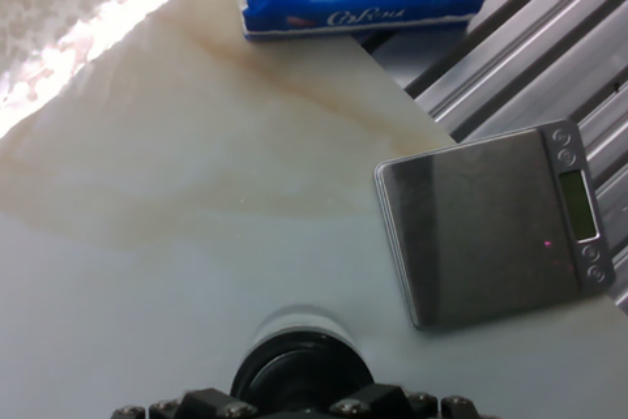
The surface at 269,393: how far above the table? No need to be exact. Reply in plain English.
It's 14 cm up.
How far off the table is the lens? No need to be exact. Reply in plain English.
The camera is at 36 cm.
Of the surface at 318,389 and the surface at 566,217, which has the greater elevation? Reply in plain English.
It's the surface at 318,389.
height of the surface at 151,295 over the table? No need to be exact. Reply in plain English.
Its height is 0 cm.
